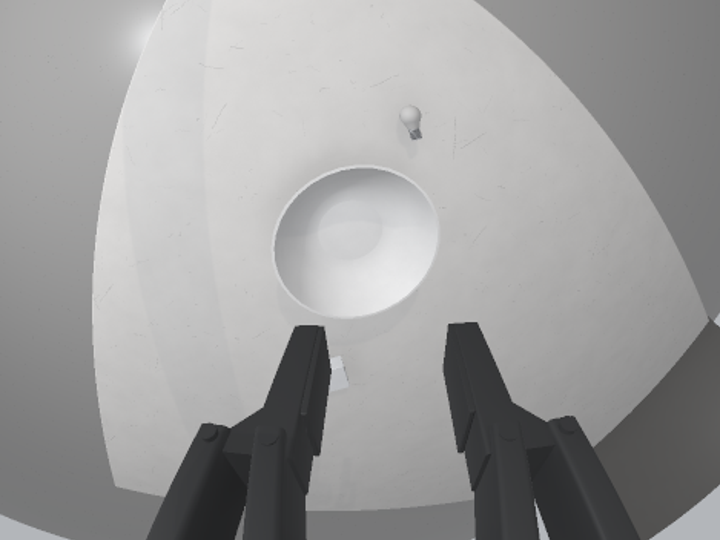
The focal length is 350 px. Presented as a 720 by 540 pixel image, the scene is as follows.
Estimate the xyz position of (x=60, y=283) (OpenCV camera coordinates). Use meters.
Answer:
(-1.084, 0.008, 0.923)

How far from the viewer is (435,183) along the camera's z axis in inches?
14.77

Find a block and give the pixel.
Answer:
[338,375]

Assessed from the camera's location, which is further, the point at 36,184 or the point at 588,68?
the point at 588,68

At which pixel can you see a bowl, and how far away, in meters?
(355,241), 0.388 meters

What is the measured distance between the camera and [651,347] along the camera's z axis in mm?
749

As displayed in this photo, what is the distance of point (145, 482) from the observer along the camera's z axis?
56.0 cm

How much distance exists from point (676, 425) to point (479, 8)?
147.4 centimetres

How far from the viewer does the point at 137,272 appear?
0.348 metres

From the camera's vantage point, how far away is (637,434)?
94.7 cm

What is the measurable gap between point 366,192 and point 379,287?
0.111 metres

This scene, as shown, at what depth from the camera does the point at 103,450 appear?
1385 millimetres

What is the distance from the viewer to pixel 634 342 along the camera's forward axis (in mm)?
695

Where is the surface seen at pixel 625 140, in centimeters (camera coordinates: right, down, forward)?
(110.5, -59.7, 109.8)

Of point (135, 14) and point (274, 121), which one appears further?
point (135, 14)

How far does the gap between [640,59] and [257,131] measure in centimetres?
156.4

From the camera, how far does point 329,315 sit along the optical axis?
1.231 feet

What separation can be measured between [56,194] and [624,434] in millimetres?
2256

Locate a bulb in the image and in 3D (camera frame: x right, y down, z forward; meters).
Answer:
[412,120], at (0.048, -0.147, 0.313)
